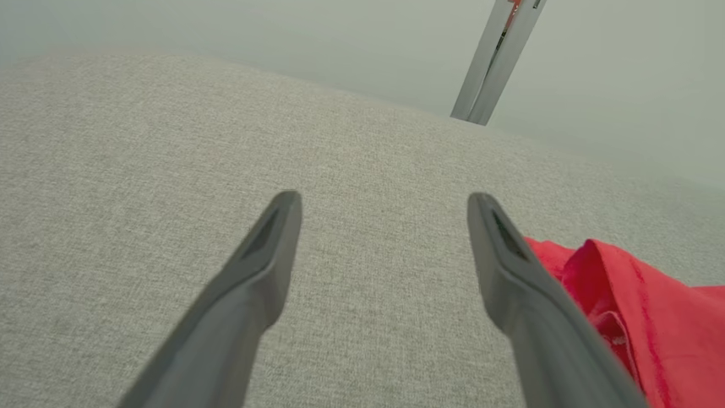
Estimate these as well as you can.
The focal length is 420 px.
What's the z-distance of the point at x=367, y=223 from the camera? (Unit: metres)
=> Approximately 0.274 metres.
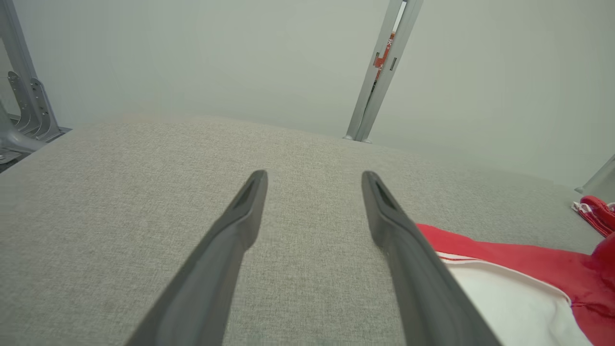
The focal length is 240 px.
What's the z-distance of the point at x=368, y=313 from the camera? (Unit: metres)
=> Approximately 0.192 metres.
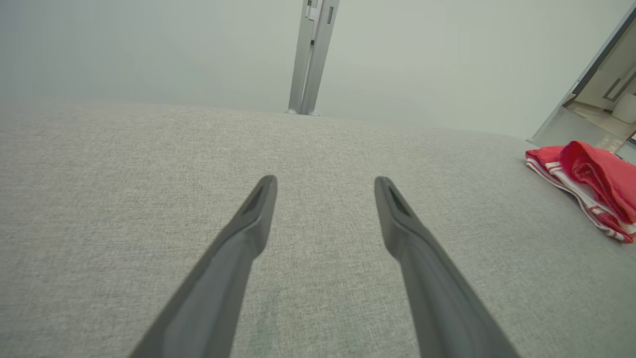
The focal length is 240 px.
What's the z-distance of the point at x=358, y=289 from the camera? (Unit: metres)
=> Approximately 0.166 metres.
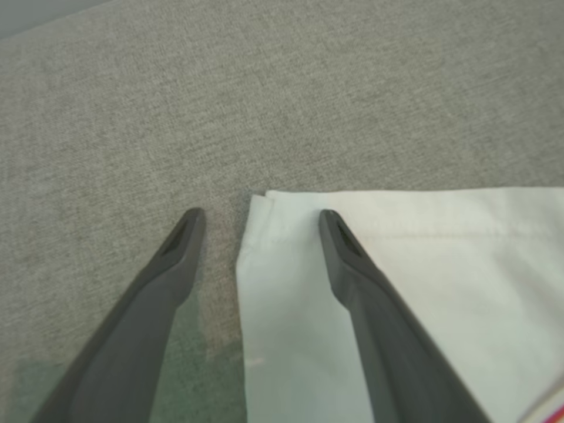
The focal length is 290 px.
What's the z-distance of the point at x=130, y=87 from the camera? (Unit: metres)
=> Approximately 0.107 metres.
